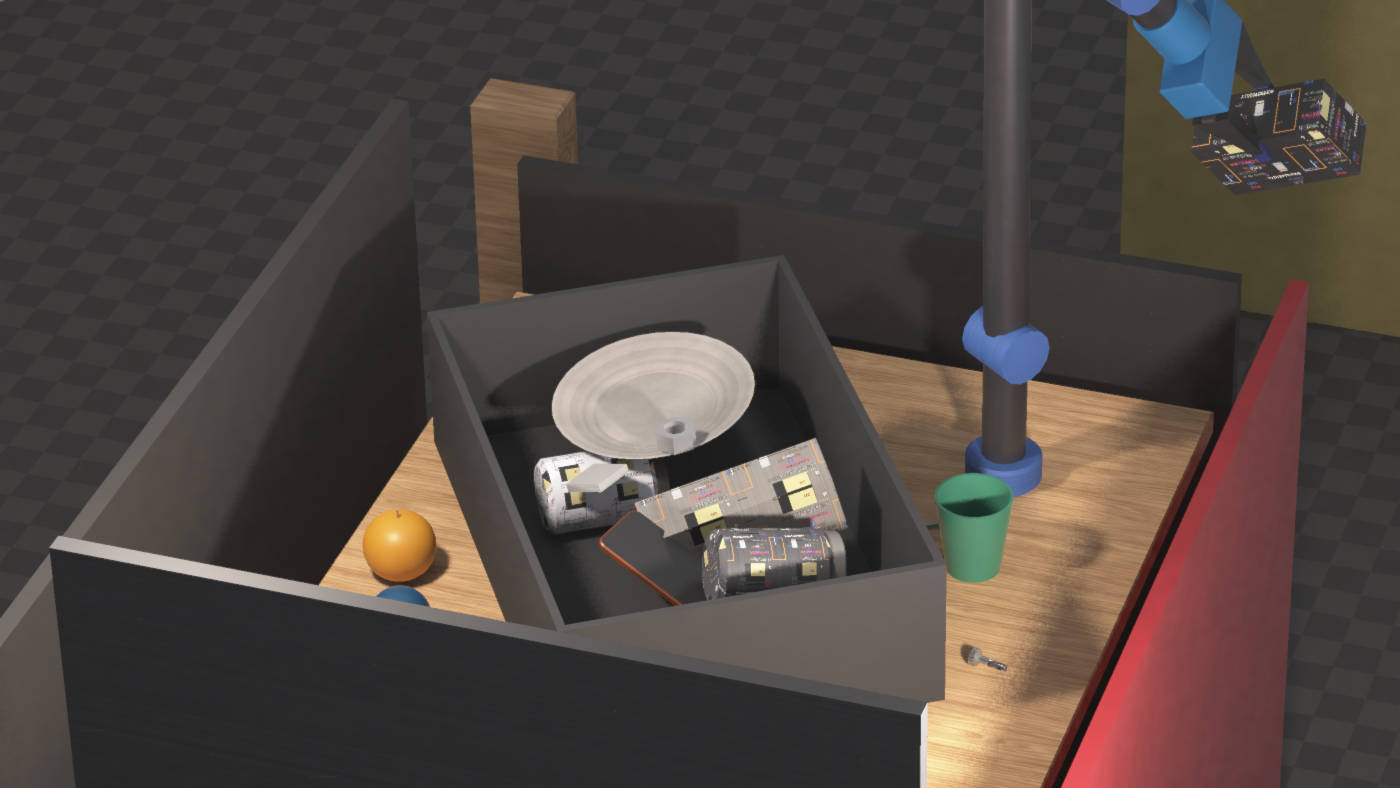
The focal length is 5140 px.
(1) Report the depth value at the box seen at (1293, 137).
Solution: Depth: 5.49 metres.
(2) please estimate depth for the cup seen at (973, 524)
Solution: About 5.35 metres from the camera.
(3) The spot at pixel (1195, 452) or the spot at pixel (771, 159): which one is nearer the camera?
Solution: Pretty sure it's the spot at pixel (1195, 452).
